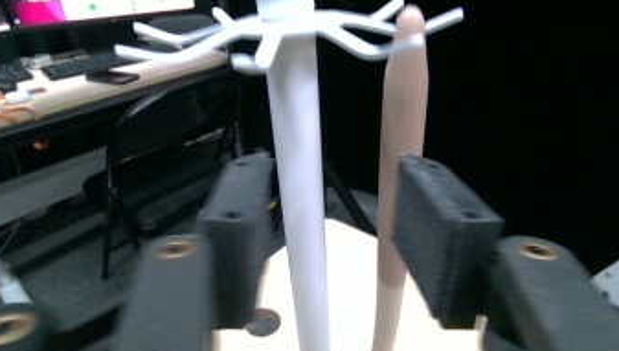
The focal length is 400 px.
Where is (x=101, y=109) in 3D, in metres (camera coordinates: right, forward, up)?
(-0.512, 0.982, 0.163)

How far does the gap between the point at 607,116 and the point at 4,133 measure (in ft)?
4.691

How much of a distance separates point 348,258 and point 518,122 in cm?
81.9

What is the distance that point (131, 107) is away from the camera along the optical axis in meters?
0.936

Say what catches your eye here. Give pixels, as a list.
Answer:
- hanging spatula (390, 197)

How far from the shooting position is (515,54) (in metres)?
1.102

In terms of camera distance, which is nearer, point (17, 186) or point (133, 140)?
point (133, 140)

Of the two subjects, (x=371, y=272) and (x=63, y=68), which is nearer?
(x=371, y=272)

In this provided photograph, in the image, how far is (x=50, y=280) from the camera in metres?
1.513

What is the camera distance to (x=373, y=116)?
154.1 centimetres

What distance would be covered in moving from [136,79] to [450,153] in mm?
1039

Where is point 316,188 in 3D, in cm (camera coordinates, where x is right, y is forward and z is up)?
(0.3, 16.9, -0.6)

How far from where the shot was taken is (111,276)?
1.525 m

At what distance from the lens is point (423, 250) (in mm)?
91

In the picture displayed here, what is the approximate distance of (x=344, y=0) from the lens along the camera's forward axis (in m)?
1.401

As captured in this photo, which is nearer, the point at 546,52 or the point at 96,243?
the point at 546,52

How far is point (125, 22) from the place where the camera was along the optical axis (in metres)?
1.625

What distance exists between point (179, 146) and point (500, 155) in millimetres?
1115
